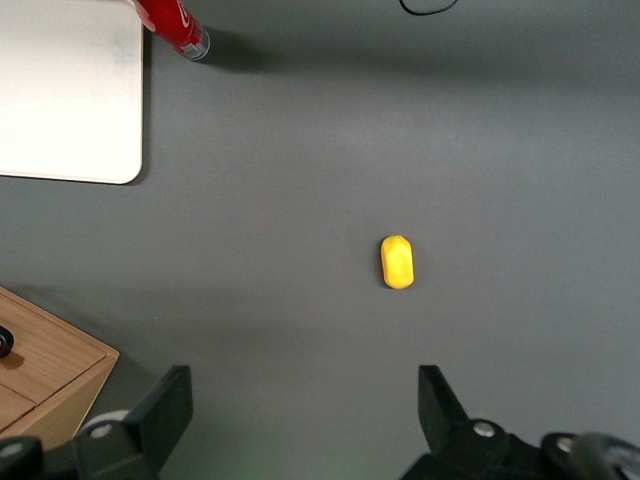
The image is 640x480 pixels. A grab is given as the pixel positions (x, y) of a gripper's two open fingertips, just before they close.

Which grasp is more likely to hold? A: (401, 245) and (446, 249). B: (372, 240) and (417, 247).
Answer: B

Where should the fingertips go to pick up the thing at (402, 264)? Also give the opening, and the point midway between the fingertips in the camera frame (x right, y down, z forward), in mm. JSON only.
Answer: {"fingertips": [[374, 263], [415, 257]], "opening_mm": 62, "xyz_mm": [107, 31, 586]}

